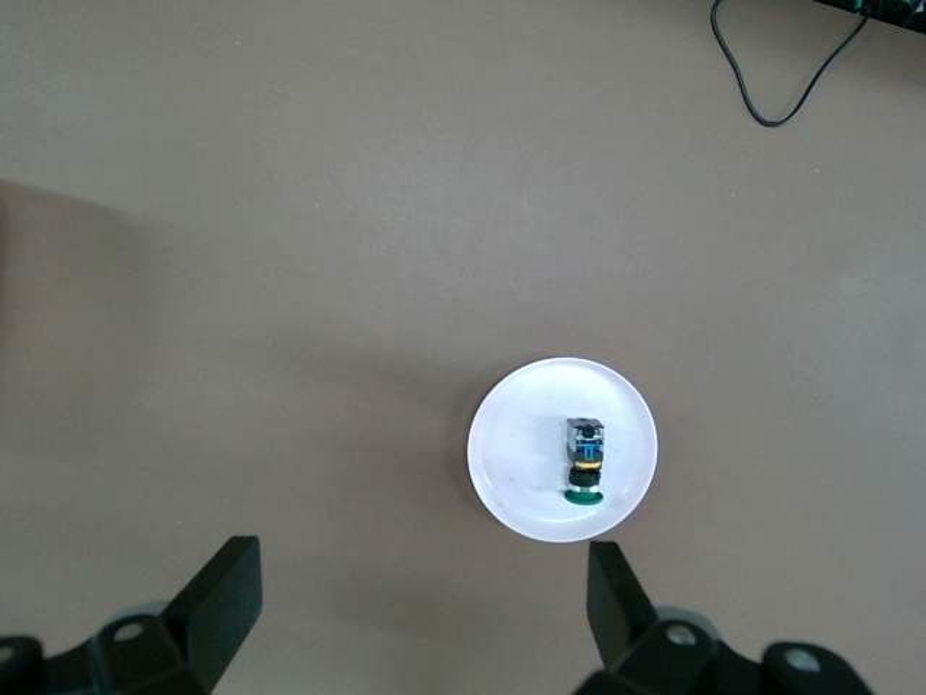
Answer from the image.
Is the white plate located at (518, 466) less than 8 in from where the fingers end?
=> No
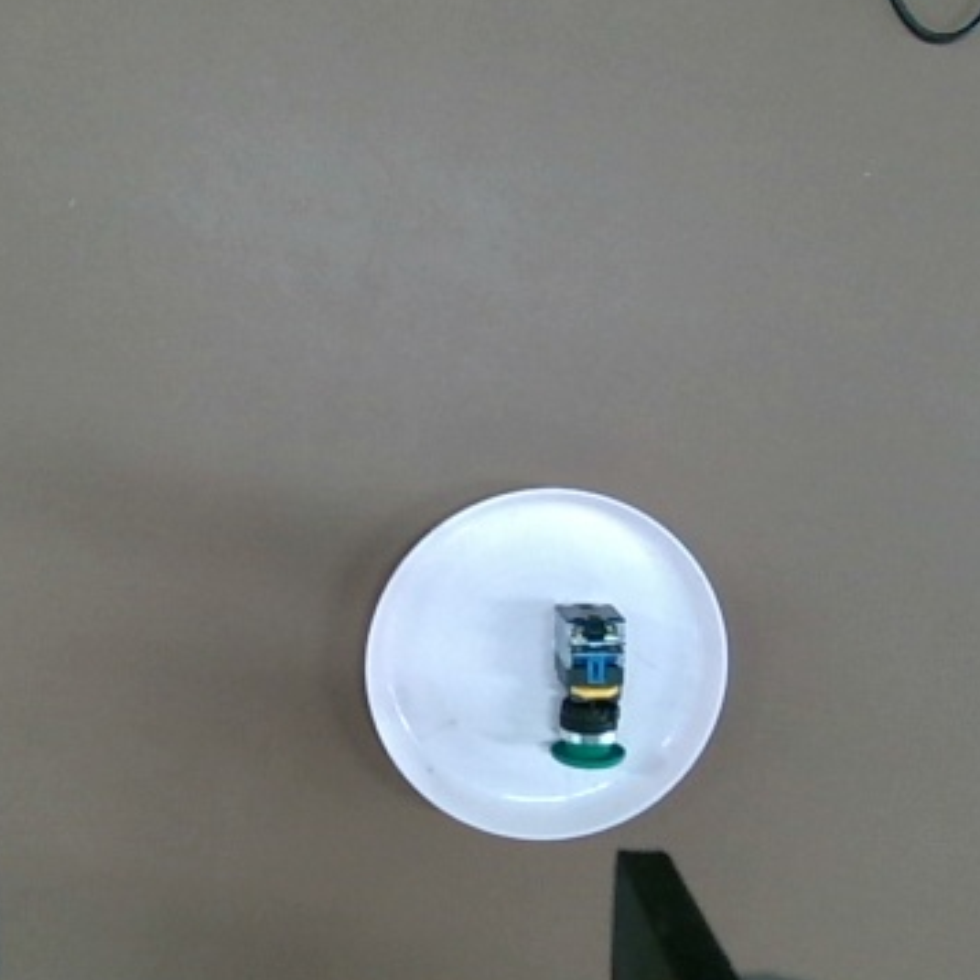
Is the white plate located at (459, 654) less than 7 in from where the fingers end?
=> No
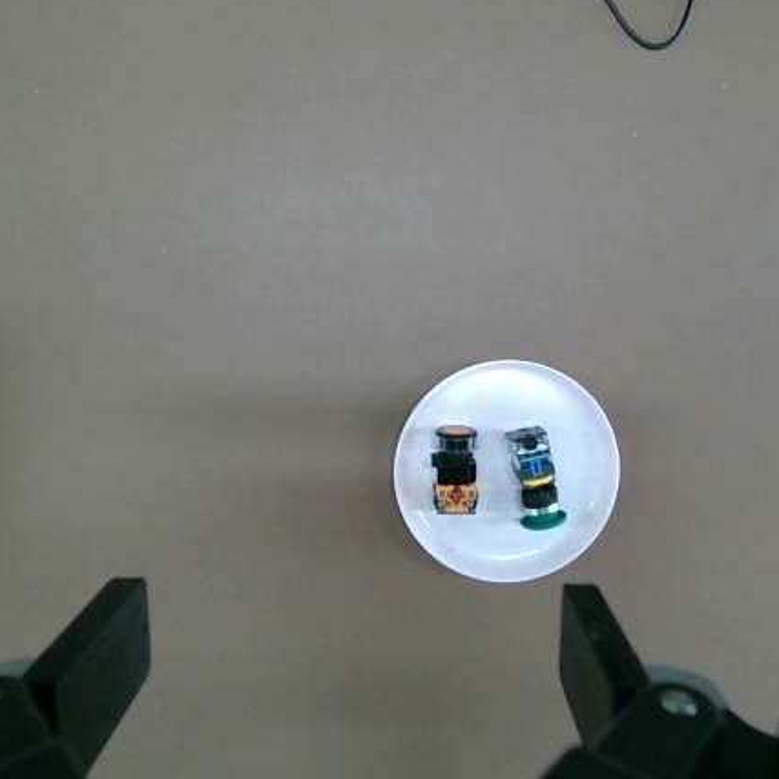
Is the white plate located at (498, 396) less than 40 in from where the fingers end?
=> Yes
